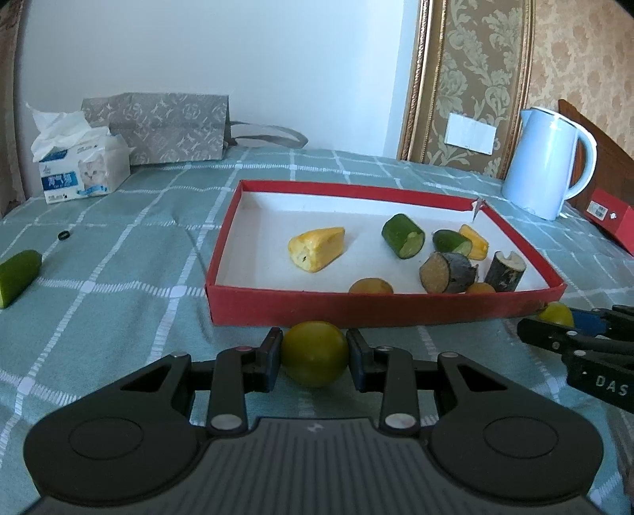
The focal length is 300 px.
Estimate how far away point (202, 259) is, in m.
0.240
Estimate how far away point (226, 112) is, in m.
0.434
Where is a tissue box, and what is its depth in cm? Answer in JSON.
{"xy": [79, 166], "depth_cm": 29.8}
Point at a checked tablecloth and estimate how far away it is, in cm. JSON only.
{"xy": [119, 285], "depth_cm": 19.8}
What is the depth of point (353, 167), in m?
0.522
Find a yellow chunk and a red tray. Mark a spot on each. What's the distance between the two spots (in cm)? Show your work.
Yellow chunk: at (317, 250), depth ≈ 22.7 cm
Red tray: at (380, 309), depth ≈ 18.4 cm
Gap in the image plane ≈ 5.6 cm
Depth gap = 22.7 - 18.4 = 4.3 cm
Total distance = sqrt(gap in the image plane^2 + depth gap^2) = sqrt(5.6^2 + 4.3^2) = 7.1 cm
